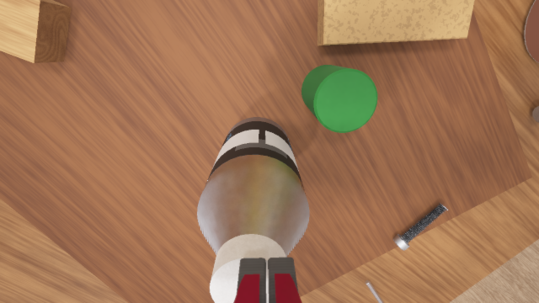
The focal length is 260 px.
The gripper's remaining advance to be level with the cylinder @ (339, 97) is 9.8 centimeters.
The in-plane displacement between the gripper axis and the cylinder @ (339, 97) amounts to 4.7 centimeters to the right and 4.2 centimeters up.
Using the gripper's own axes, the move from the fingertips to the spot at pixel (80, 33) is 14.3 centimeters to the left, 8.3 centimeters up and 15.7 centimeters forward.
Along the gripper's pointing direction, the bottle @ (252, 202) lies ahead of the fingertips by 3.3 centimeters.
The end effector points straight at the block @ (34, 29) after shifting 15.4 centimeters to the left and 8.3 centimeters up.
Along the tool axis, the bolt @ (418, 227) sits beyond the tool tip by 14.9 centimeters.
